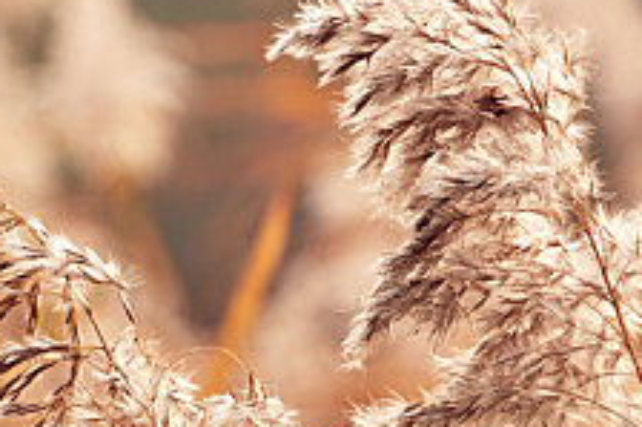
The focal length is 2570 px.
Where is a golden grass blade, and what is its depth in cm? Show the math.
Pixel: (256, 273)
Opposite edges: (213, 385), (288, 190)
Size in the image = √((288 − 213)² + (385 − 190)²) = 209 px
Actual size ≈ 13.8 cm
Depth = focal length × actual size / size in the image = 2570 × 13.8 / 209 = 169.7 cm
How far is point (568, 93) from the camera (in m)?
1.044
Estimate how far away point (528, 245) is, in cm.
104.0
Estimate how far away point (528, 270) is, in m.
1.037
